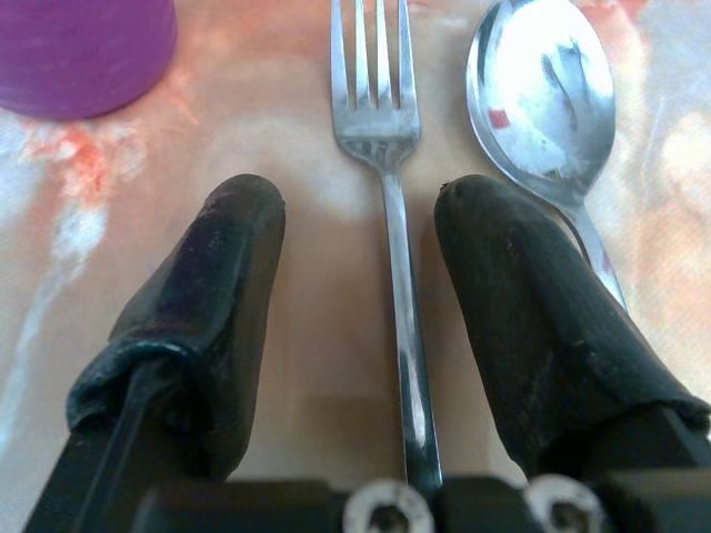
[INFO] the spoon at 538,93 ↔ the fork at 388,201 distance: 5.1 centimetres
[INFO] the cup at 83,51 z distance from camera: 9.8 centimetres
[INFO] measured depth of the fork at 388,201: 10.9 centimetres
